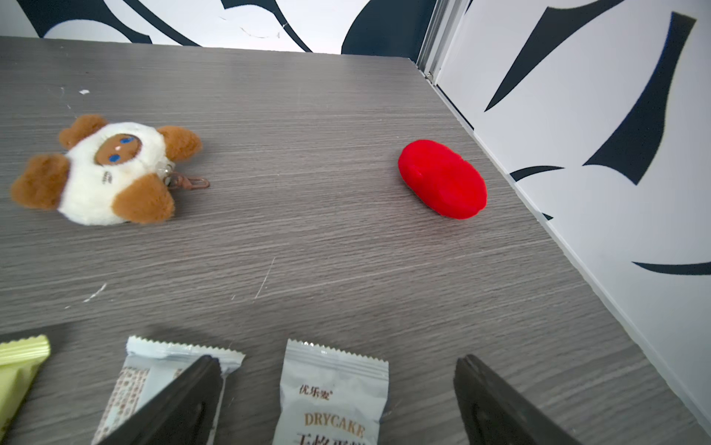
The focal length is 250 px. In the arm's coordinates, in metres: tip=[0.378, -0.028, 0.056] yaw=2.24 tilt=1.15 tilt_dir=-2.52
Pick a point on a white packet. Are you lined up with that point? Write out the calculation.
White packet: at (332, 401)
Spot straight below the gripper: (339, 384)
Gap right in the picture ≈ -0.003 m
Gap up in the picture ≈ -0.007 m
Picture right, in the arm's axes = (cos(yaw), sin(yaw)) = (cos(2.24), sin(2.24)) = (-0.620, 0.784)
Picture up, in the arm's axes = (-sin(yaw), cos(yaw)) = (-0.784, -0.620)
Move = gap right * picture right + gap up * picture up = -0.003 * (-0.620, 0.784) + (-0.007) * (-0.784, -0.620) = (0.007, 0.002) m
Goal = tip + move = (0.378, -0.028) + (0.007, 0.002) = (0.385, -0.026) m
Distance to move = sqrt(0.007^2 + 0.002^2) = 0.007 m
Lined up (within 0.02 m)? 0.007 < 0.02, so yes
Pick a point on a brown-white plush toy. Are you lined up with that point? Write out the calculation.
Brown-white plush toy: at (107, 173)
Spot straight below the gripper: (339, 384)
Gap right in the picture ≈ -0.142 m
Gap up in the picture ≈ 0.092 m
Picture right, in the arm's axes = (cos(yaw), sin(yaw)) = (cos(2.24), sin(2.24)) = (-0.620, 0.784)
Picture up, in the arm's axes = (-sin(yaw), cos(yaw)) = (-0.784, -0.620)
Move = gap right * picture right + gap up * picture up = -0.142 * (-0.620, 0.784) + 0.092 * (-0.784, -0.620) = (0.016, -0.168) m
Goal = tip + move = (0.378, -0.028) + (0.016, -0.168) = (0.394, -0.196) m
Distance to move = sqrt(0.016^2 + (-0.168)^2) = 0.169 m
Lined up (within 0.02 m)? 0.169 >= 0.02, so no
